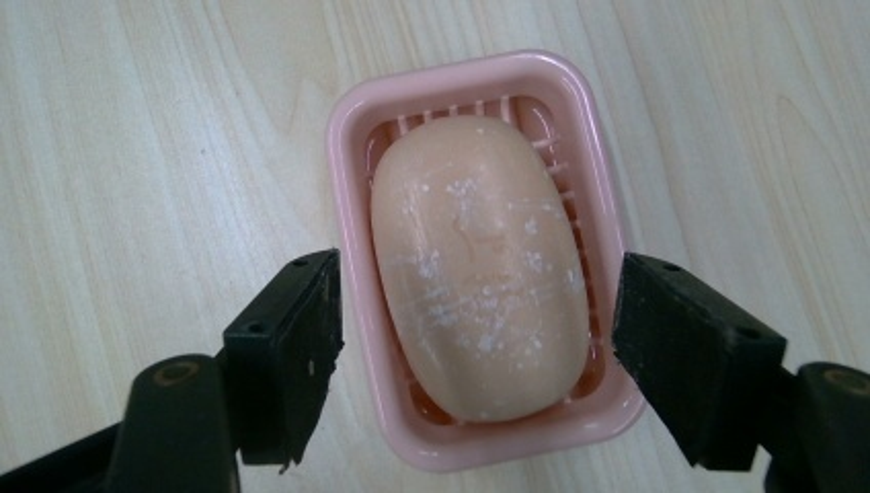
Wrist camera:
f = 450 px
Compared with 9.3 centimetres, is the beige oval soap bar narrower?
Answer:
Yes.
In image coordinates, must the beige oval soap bar move up or down to reach the pink soap dish at (524, 87)?
Answer:
Up.
